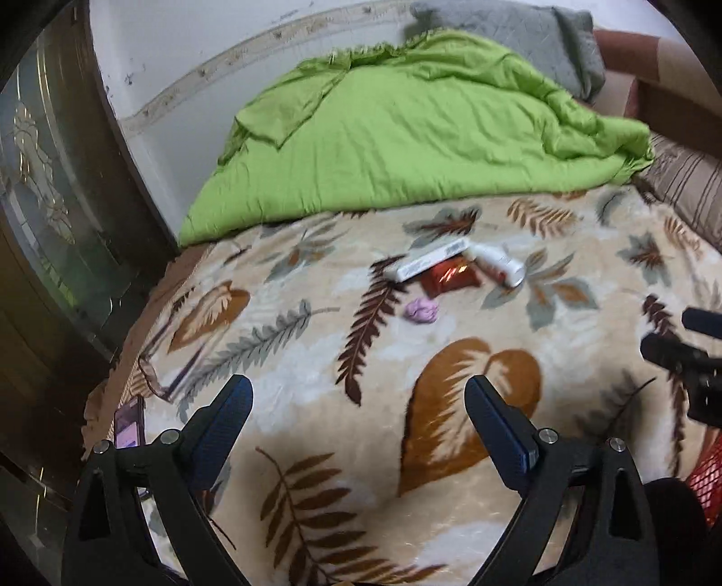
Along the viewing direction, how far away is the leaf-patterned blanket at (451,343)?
Around 0.269 metres.
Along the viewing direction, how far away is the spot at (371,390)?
Around 0.245 metres.
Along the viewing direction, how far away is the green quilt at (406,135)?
Around 0.518 metres.
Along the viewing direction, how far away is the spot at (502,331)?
Around 0.261 metres.
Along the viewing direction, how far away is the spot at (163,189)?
Around 0.864 metres.
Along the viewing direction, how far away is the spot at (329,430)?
Around 0.221 metres.
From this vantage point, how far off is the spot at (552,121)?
Around 0.463 metres.
